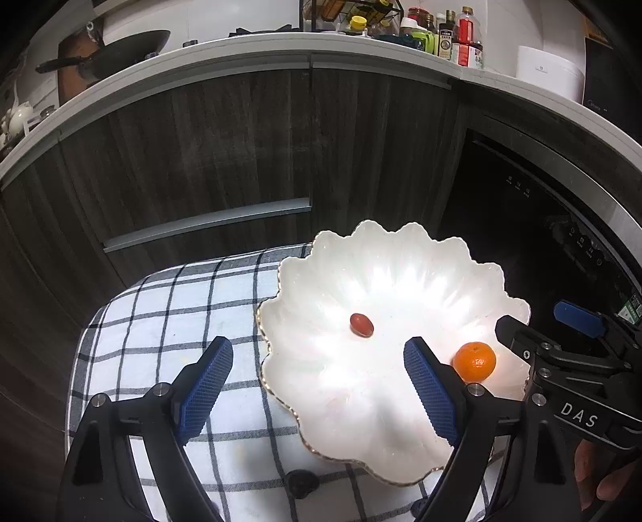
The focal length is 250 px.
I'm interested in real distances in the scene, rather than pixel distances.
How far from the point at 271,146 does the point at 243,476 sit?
1.794ft

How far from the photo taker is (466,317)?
263 mm

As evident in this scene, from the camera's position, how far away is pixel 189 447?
0.170 m

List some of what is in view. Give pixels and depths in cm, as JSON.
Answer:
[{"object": "orange mandarin", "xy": [474, 360], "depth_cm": 19.5}, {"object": "black-and-white checked cloth", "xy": [169, 321], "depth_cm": 27.0}, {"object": "white scalloped bowl", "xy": [305, 281], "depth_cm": 27.0}, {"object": "small red oval fruit", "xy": [361, 324], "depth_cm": 25.8}]

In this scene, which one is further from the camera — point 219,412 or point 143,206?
point 143,206

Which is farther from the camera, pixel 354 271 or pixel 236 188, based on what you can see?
pixel 236 188

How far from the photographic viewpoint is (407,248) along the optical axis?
0.998 ft

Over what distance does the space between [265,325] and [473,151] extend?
62.3cm

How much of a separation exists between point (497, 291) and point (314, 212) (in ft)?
1.548

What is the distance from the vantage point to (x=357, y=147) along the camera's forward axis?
1.682 ft

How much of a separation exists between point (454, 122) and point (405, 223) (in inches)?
13.73

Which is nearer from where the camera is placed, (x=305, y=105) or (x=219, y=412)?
(x=219, y=412)

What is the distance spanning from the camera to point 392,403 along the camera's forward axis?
0.207 metres

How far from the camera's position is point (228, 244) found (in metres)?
0.606

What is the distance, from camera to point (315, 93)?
402mm

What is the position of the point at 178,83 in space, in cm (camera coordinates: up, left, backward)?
(35.9, 26.4, -30.5)

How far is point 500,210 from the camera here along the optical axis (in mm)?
453

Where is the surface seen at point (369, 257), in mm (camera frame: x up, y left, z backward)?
(20, -65, -307)
